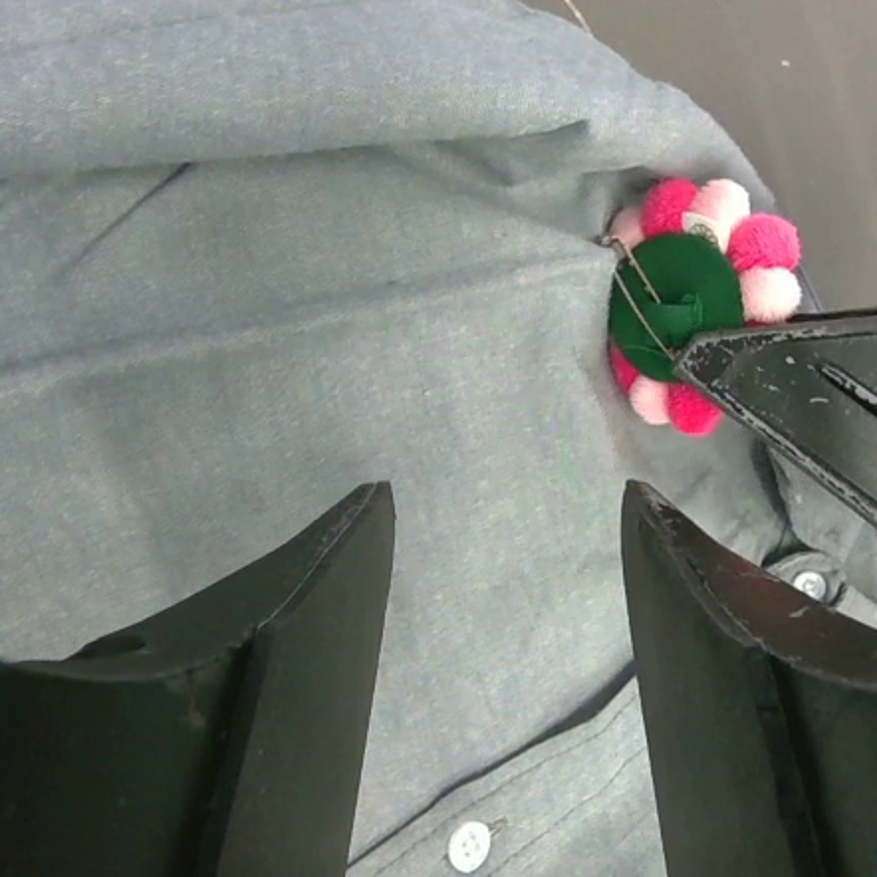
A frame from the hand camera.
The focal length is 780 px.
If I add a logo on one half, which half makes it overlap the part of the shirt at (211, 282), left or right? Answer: left
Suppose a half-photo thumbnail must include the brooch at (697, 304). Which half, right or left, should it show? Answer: right
